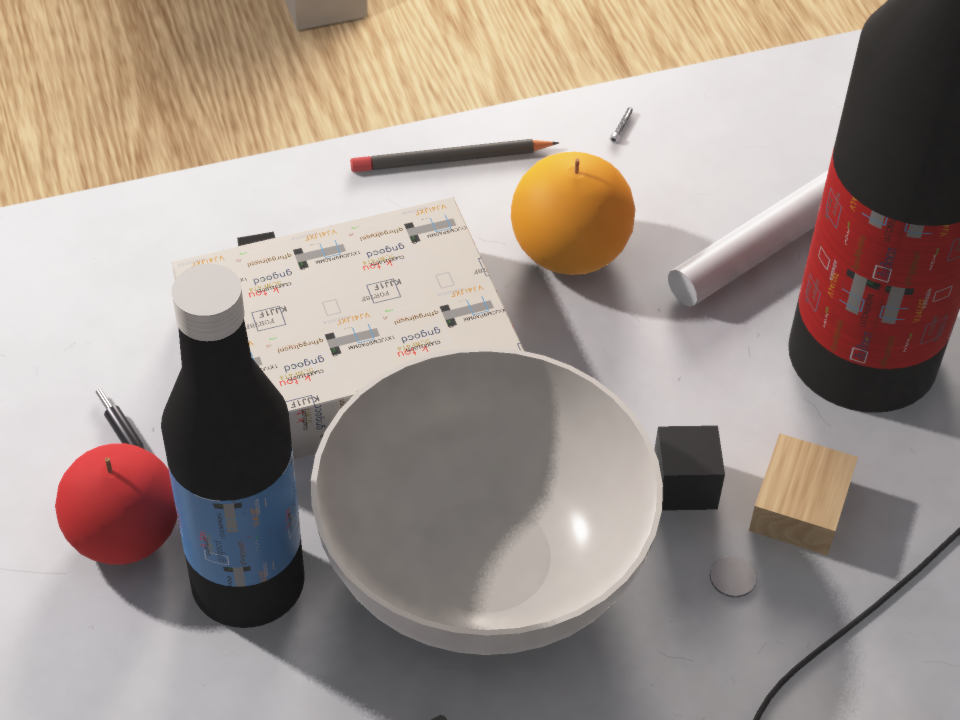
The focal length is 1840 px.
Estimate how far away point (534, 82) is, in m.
2.14
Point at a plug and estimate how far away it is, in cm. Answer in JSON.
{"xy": [119, 422], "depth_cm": 102.3}
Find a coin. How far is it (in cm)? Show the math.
Pixel: (733, 576)
Edge pixels: (710, 577), (756, 577)
Size in pixels = 756 - 710 = 46 px
Real size ≈ 2.5 cm
Depth = focal length * real size / size in pixels = 1840 * 2.5 / 46 = 100.0 cm
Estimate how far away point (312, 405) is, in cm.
99.0
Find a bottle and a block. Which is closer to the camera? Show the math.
Bottle: at (230, 460), depth ≈ 84.2 cm
Block: at (690, 467), depth ≈ 98.2 cm
Compare the depths: 84.2 < 98.2
Closer to the camera: bottle
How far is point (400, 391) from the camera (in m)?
0.98
